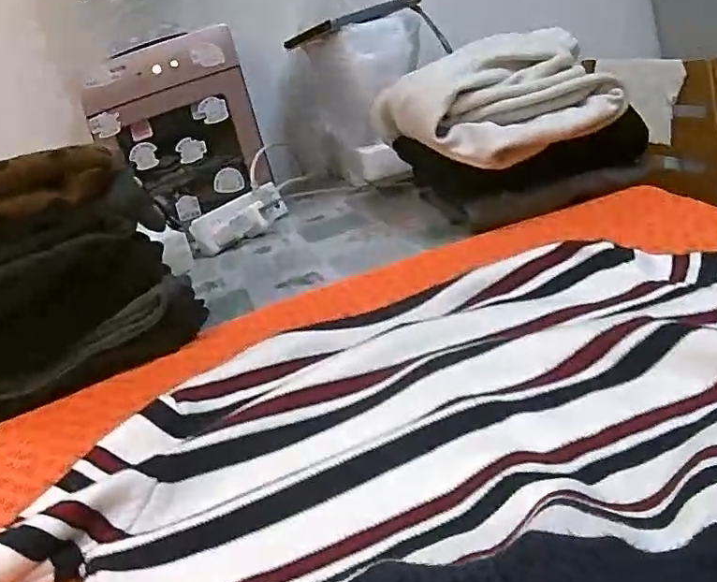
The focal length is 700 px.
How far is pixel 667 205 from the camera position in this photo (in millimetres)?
741

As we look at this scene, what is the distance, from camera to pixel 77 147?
0.63 m

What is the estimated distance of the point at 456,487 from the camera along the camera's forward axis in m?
0.35

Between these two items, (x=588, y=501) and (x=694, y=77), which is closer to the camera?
(x=588, y=501)

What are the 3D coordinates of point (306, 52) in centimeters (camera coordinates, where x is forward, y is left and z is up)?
(115.2, 8.9, 41.0)

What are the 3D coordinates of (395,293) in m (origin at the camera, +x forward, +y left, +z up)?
(0.679, -0.035, -0.002)

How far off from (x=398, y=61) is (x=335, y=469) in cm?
80.9

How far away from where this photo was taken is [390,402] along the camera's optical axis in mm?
450

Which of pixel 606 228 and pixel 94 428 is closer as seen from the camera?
pixel 94 428

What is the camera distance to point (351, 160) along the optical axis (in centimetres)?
117.8

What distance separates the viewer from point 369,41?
1.04 m

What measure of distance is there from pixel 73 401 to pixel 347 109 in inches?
26.43

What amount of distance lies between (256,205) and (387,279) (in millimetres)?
410

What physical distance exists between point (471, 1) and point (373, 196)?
634mm

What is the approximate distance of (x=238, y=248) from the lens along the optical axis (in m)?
1.04

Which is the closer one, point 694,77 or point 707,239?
point 707,239

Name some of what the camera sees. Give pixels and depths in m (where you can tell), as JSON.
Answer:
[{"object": "striped sweater", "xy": [485, 425], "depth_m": 0.397}, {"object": "water dispenser", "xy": [129, 32]}]

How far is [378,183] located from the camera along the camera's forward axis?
3.671 feet
